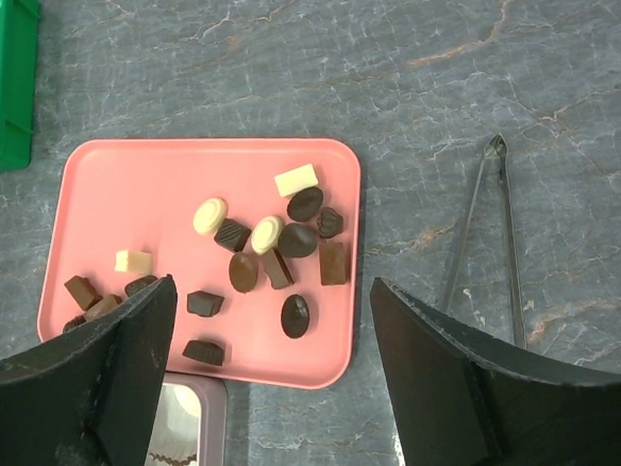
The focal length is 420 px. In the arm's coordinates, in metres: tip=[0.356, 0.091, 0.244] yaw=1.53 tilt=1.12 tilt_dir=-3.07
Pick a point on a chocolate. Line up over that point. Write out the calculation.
Chocolate: pixel (299, 239)
Going straight down, the gripper lands at: (331, 313)
Error right in the picture ≈ -0.024 m
Error up in the picture ≈ 0.062 m
Picture right, in the arm's axes = (cos(yaw), sin(yaw)) = (cos(1.53), sin(1.53)) = (0.041, 0.999)
Picture up, in the arm's axes = (-sin(yaw), cos(yaw)) = (-0.999, 0.041)
Move = error right * picture right + error up * picture up = -0.024 * (0.041, 0.999) + 0.062 * (-0.999, 0.041) = (-0.063, -0.021) m
New position = tip + move = (0.356, 0.091) + (-0.063, -0.021) = (0.293, 0.070) m
Distance to move = sqrt((-0.063)^2 + (-0.021)^2) = 0.066 m
Lined up to begin with (within 0.02 m)? 0.066 >= 0.02, so no
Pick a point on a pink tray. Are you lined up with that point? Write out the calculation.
Pink tray: pixel (154, 178)
Going straight down, the gripper lands at: (331, 313)
Error right in the picture ≈ -0.174 m
Error up in the picture ≈ 0.137 m
Picture right, in the arm's axes = (cos(yaw), sin(yaw)) = (cos(1.53), sin(1.53)) = (0.041, 0.999)
Picture up, in the arm's axes = (-sin(yaw), cos(yaw)) = (-0.999, 0.041)
Move = error right * picture right + error up * picture up = -0.174 * (0.041, 0.999) + 0.137 * (-0.999, 0.041) = (-0.144, -0.168) m
New position = tip + move = (0.356, 0.091) + (-0.144, -0.168) = (0.212, -0.077) m
Distance to move = sqrt((-0.144)^2 + (-0.168)^2) = 0.221 m
Lined up (within 0.02 m)? 0.221 >= 0.02, so no
